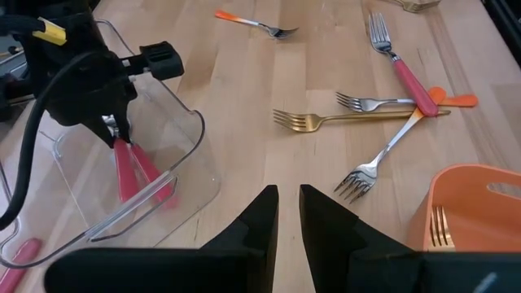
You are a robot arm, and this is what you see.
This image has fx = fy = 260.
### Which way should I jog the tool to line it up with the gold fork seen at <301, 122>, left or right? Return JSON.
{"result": "right"}

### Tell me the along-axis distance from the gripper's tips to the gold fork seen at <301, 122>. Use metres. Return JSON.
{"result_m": 0.226}

